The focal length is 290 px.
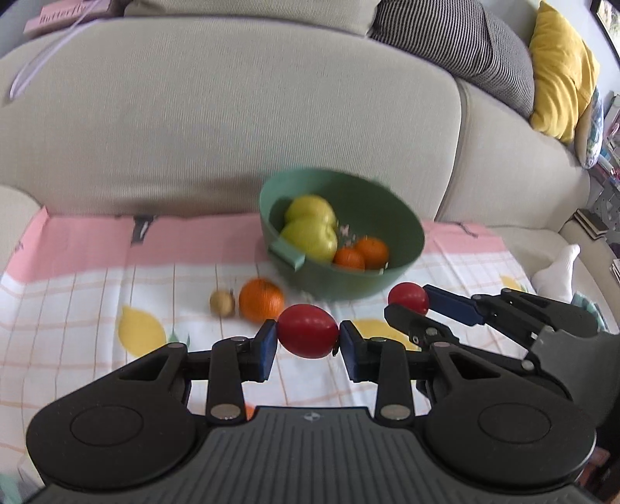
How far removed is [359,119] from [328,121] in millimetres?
49

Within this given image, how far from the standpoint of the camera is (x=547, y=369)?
0.108 meters

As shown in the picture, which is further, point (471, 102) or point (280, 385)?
point (471, 102)

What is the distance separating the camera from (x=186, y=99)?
0.312 m

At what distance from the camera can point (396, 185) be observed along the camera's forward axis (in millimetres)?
479

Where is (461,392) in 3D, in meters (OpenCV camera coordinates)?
(0.039, 0.035, 0.062)

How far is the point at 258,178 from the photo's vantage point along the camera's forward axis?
1.305 ft

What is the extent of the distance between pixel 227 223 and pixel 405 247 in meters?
0.236

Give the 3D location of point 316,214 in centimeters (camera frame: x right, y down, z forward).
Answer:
(0.6, -5.3, 34.4)

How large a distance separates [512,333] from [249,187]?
1.202 feet

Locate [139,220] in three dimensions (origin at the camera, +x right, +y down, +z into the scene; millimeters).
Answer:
(-243, -55, 355)

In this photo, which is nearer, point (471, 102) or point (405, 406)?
point (405, 406)

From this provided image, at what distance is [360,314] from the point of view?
0.320m

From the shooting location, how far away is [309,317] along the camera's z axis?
14.1 centimetres

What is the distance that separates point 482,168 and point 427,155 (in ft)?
0.542

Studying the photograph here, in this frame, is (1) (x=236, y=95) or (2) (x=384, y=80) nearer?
(1) (x=236, y=95)

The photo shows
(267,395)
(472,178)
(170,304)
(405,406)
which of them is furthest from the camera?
(472,178)

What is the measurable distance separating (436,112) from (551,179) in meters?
0.545

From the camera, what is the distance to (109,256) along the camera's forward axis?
0.949ft

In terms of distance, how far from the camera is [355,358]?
0.105 m

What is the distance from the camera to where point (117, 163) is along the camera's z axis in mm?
318

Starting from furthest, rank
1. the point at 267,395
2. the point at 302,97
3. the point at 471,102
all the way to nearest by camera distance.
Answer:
1. the point at 471,102
2. the point at 302,97
3. the point at 267,395

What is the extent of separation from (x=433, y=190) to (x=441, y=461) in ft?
1.782
